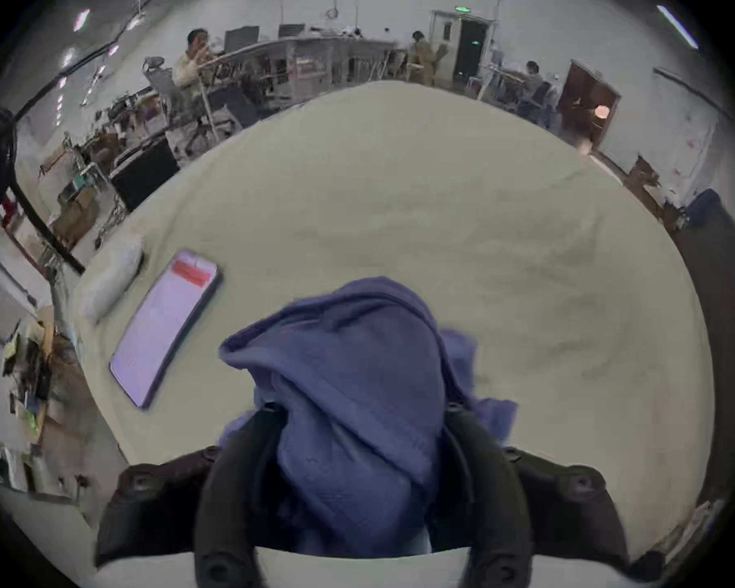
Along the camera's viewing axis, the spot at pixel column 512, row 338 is 7.1 in out.
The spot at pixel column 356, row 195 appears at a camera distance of 10.4 in.
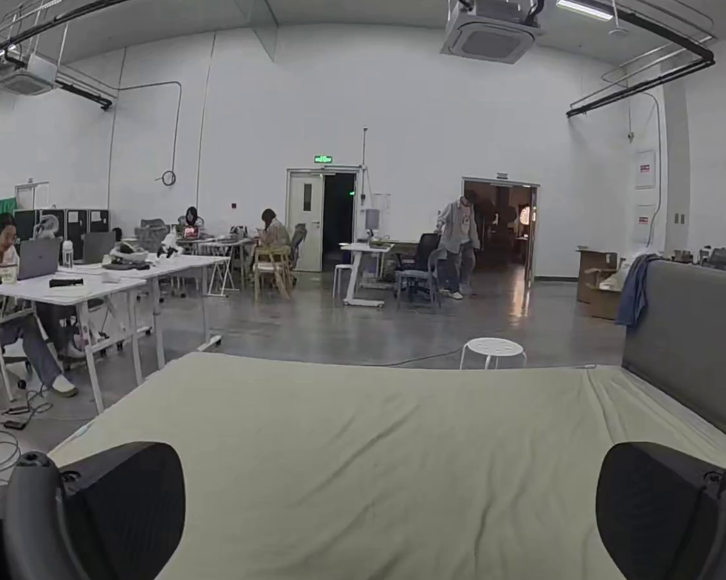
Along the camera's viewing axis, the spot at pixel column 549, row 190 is 270.7 in out.
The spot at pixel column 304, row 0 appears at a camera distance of 212.4 in.
